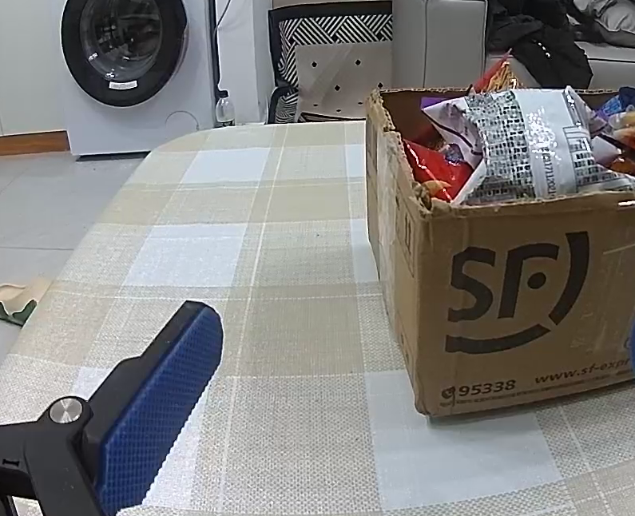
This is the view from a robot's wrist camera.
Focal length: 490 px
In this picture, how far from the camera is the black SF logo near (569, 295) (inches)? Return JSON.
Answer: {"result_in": 8}
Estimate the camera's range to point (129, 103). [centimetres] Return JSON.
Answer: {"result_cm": 201}
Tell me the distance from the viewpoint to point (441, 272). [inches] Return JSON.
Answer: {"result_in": 8}
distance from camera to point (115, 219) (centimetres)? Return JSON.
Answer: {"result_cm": 47}
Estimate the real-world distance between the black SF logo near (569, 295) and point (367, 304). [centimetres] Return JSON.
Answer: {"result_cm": 16}
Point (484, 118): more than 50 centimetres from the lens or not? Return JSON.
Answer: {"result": false}
